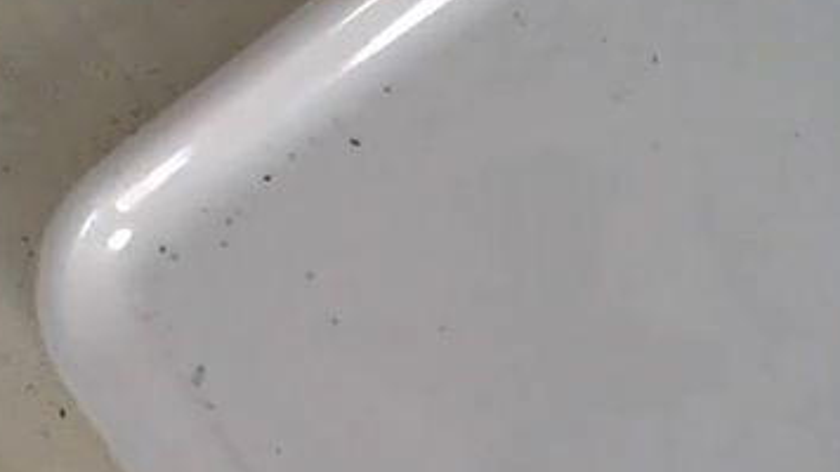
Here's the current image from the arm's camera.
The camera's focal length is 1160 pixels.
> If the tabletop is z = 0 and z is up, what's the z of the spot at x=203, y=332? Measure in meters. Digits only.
0.000
